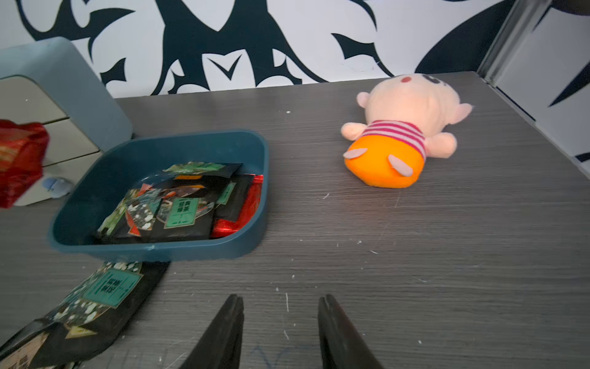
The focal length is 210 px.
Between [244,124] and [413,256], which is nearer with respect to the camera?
[413,256]

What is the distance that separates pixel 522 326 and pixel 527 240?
0.090 meters

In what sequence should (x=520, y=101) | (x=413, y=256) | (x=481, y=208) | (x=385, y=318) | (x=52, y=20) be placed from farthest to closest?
(x=52, y=20) → (x=520, y=101) → (x=481, y=208) → (x=413, y=256) → (x=385, y=318)

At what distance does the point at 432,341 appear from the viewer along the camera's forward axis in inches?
7.10

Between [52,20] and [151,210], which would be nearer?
[151,210]

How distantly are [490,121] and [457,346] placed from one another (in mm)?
337

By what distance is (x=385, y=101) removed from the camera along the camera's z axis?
28.3cm

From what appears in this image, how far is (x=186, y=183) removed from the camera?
272 mm

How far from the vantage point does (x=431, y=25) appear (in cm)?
42.0

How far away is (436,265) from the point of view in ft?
0.709

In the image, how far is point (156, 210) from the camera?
10.23 inches

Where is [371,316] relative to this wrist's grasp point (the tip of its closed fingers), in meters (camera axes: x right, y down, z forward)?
(0.081, 0.066, 0.101)

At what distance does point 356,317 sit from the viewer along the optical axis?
197mm

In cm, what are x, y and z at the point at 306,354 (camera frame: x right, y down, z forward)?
(1.9, 14.1, 18.5)

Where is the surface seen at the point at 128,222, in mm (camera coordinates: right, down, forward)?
(-197, 43, 259)

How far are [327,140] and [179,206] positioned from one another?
0.804 ft

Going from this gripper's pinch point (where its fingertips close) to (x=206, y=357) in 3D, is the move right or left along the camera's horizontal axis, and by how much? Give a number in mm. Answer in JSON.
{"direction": "left", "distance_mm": 25}

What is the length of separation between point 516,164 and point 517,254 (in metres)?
0.136

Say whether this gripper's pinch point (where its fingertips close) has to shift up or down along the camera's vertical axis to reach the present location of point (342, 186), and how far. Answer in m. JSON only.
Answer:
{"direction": "up", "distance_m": 0.050}

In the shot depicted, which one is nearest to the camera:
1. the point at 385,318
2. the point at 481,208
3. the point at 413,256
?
the point at 385,318

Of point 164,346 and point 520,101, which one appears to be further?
point 520,101

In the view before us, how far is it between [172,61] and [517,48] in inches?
29.14

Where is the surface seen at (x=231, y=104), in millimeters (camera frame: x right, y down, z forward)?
(-126, -174, 476)

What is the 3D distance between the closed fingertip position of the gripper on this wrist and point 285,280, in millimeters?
138

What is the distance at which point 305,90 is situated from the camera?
1.562 ft

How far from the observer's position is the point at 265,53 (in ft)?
1.581

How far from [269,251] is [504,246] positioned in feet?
0.839
